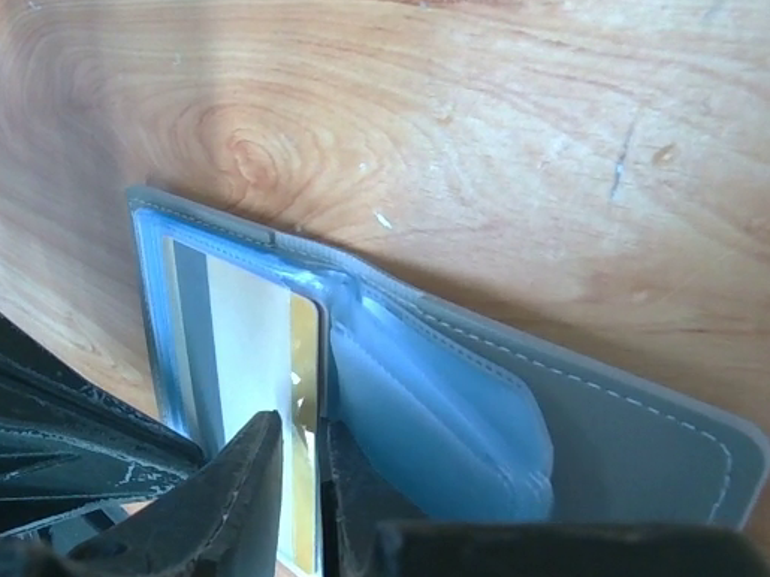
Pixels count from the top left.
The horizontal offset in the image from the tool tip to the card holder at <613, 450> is 53 mm to the right.
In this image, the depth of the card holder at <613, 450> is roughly 105 mm.
